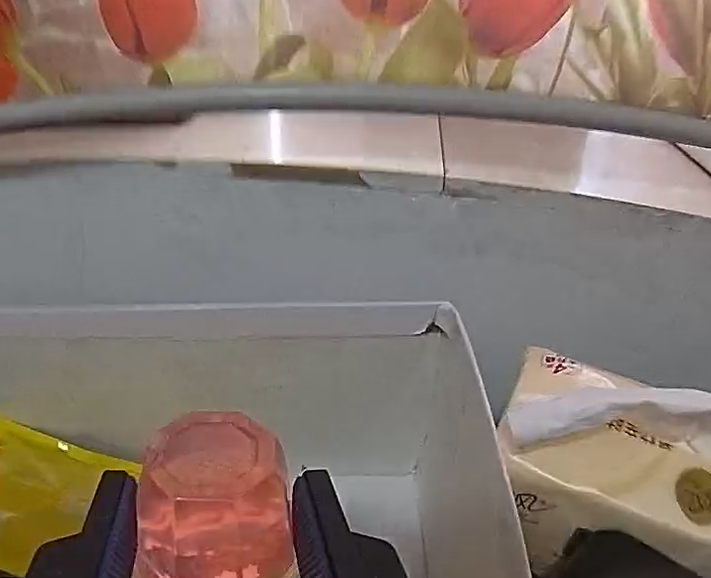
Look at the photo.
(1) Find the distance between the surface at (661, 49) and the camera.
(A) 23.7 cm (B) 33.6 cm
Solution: (B)
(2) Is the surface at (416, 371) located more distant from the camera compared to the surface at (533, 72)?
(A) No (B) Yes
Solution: (A)
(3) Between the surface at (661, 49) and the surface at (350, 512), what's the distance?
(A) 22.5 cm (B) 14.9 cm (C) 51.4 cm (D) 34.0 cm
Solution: (D)
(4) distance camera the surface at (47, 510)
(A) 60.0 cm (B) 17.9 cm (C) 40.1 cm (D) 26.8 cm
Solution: (D)
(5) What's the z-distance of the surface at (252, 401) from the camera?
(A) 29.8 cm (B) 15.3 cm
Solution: (A)
